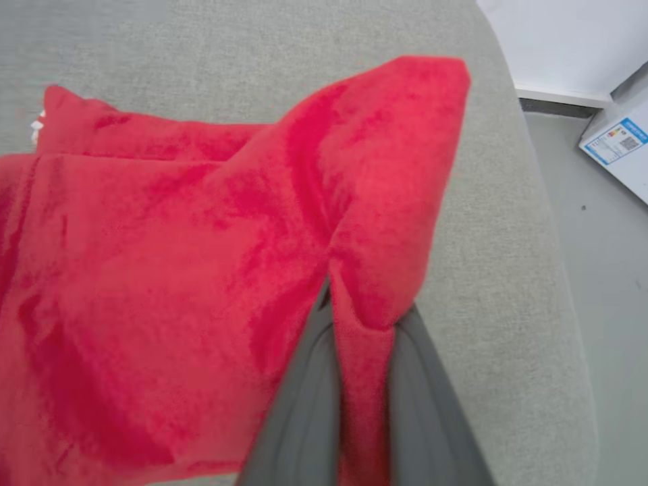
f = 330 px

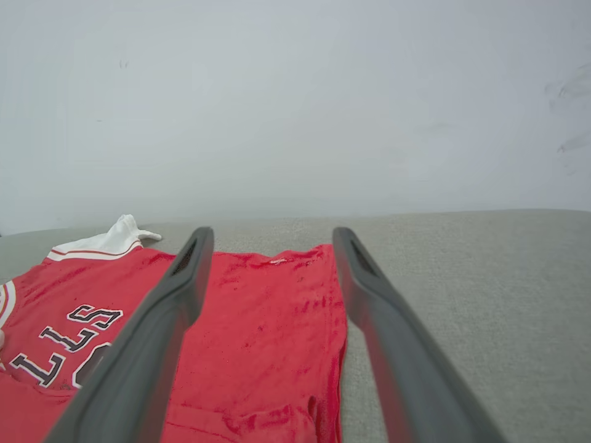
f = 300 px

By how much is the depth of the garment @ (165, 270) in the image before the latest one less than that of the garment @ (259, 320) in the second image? 11.7 cm
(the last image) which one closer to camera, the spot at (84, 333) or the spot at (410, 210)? The spot at (84, 333)
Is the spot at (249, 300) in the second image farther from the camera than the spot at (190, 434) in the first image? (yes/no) Yes
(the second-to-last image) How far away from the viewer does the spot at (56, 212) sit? 16.1 cm
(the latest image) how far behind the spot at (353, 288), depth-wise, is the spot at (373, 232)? 30.3 cm
